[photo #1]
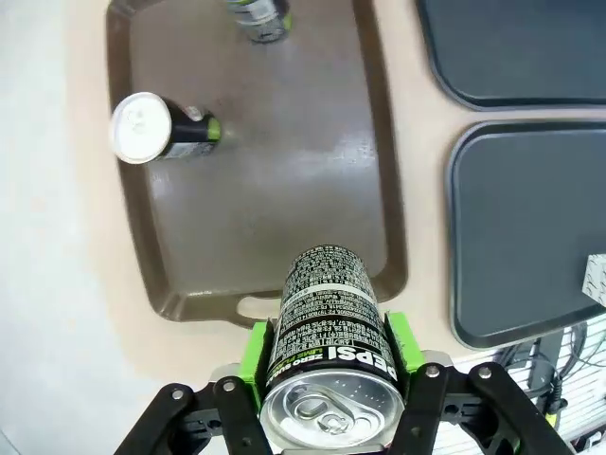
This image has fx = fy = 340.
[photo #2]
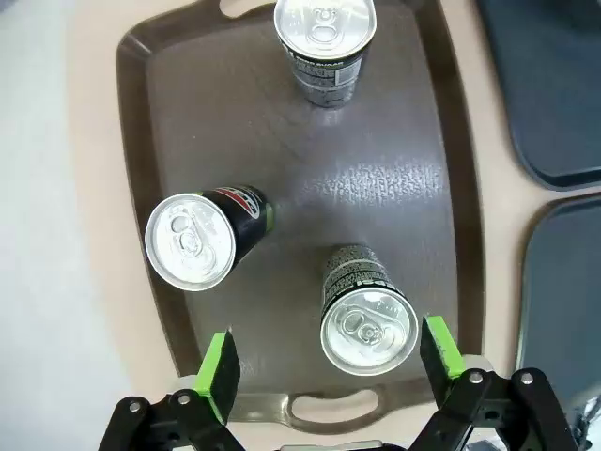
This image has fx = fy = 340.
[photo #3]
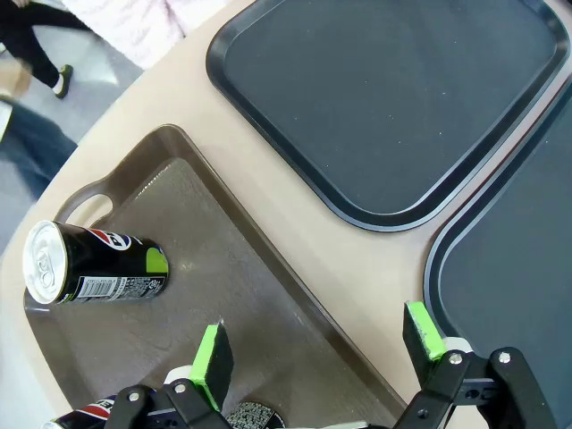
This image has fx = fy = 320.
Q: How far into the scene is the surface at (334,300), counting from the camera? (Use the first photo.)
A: 13.4 cm.
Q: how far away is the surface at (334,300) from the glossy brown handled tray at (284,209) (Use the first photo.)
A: 22.6 cm.
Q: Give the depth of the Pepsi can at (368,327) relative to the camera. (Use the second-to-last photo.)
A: 17.4 cm.
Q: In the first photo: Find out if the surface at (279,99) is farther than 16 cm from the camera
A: Yes.
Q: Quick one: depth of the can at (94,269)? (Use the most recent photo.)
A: 17.3 cm.
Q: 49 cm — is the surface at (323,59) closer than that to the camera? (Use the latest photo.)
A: Yes.
